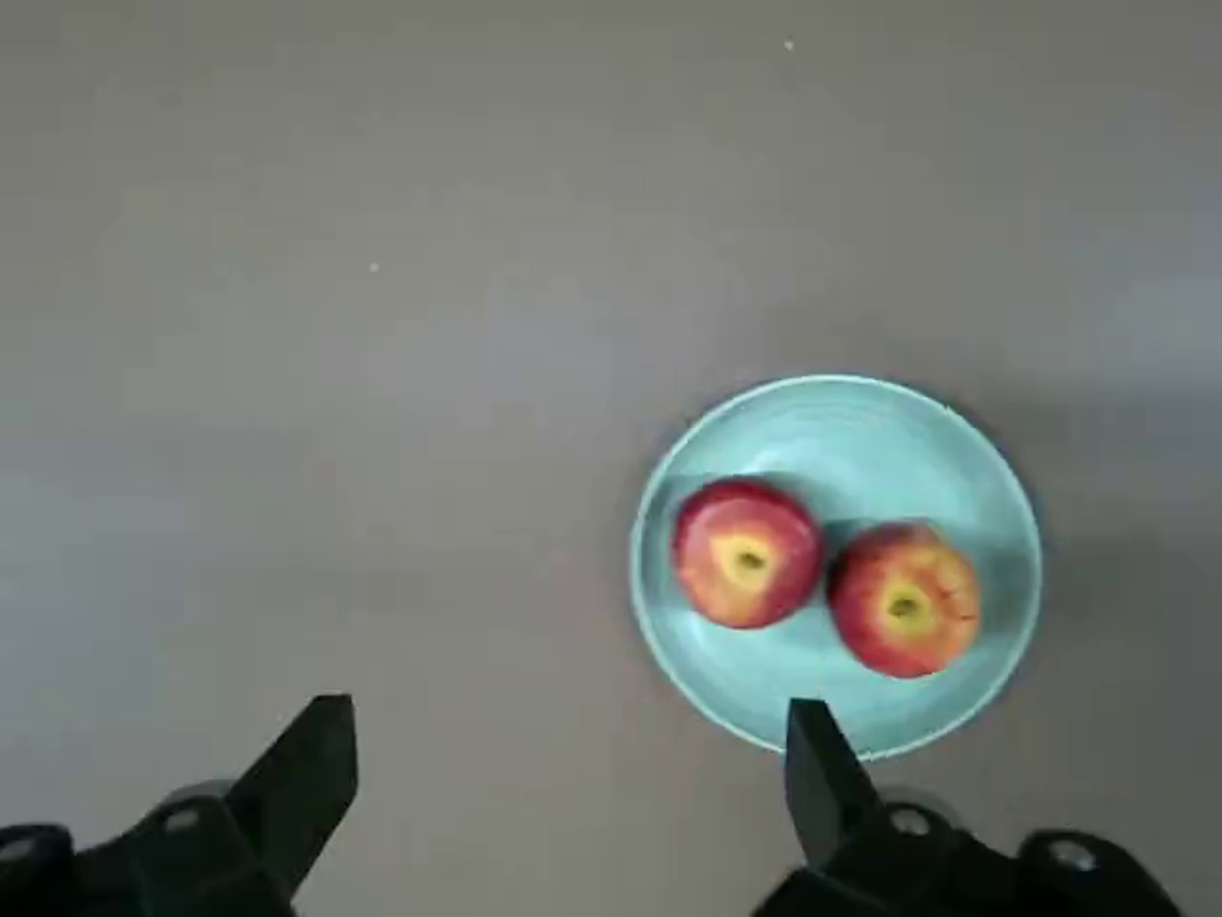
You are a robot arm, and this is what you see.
the red-yellow apple at [902, 587] width (cm)	6.7
shallower of the red-yellow apple at [902, 587] and the green plate at [867, 449]	red-yellow apple
